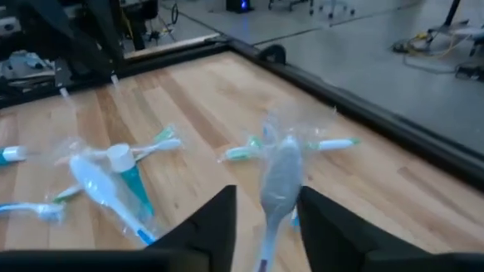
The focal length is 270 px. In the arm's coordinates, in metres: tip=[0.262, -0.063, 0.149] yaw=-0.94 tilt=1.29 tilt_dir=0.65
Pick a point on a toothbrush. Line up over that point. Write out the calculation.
Toothbrush: at (51, 211)
Where the gripper would land: (267, 195)
Offset right in the picture ≈ -0.244 m
Offset up in the picture ≈ 0.131 m, ignoring height (the point only appears below the landing spot because of the viewpoint)
Picture right, in the arm's axes = (cos(yaw), sin(yaw)) = (cos(-0.94), sin(-0.94)) = (0.590, -0.808)
Picture up, in the arm's axes = (-sin(yaw), cos(yaw)) = (0.808, 0.590)
Move = offset right × picture right + offset up × picture up = -0.244 × (0.590, -0.808) + 0.131 × (0.808, 0.590) = (-0.038, 0.274) m
Goal = tip + move = (0.262, -0.063) + (-0.038, 0.274) = (0.224, 0.211) m
Distance to move = √((-0.038)² + 0.274²) = 0.277 m
Lined up already (within 0.02 m)? 0.277 ≥ 0.02, so no
